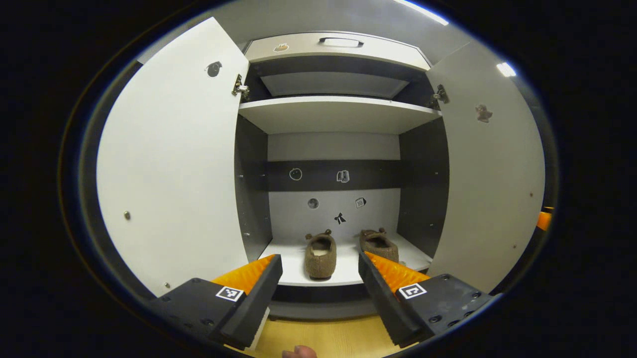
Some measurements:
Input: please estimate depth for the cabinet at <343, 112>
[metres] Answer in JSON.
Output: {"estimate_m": 0.346}
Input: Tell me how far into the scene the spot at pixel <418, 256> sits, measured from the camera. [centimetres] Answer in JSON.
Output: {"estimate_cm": 34.1}
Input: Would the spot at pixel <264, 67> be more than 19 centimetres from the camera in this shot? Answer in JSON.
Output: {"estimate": true}
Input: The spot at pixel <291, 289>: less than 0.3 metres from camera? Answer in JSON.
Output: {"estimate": false}
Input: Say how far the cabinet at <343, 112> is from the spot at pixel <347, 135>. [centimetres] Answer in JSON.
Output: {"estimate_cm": 19.0}
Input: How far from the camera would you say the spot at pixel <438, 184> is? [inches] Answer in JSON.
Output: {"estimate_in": 12.8}
